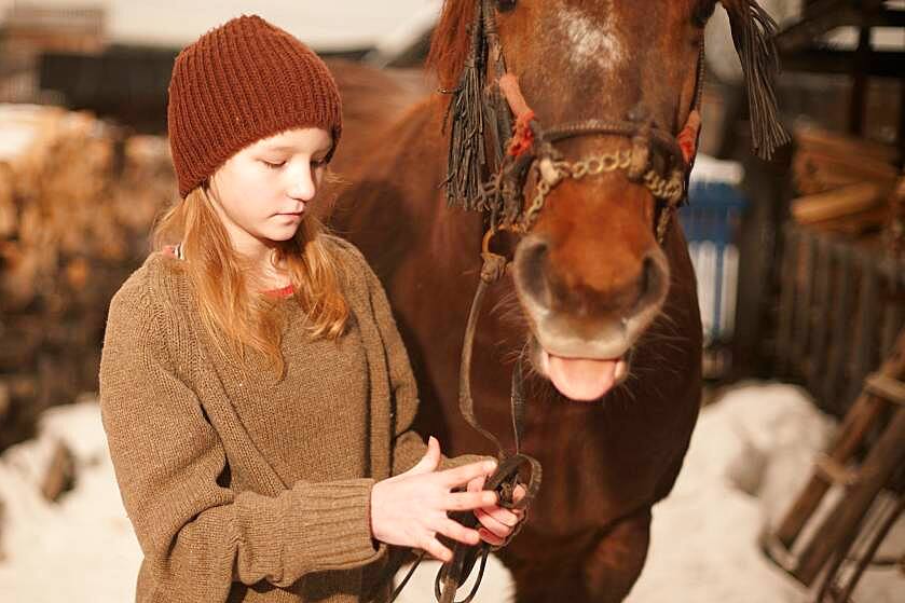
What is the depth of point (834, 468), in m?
3.307
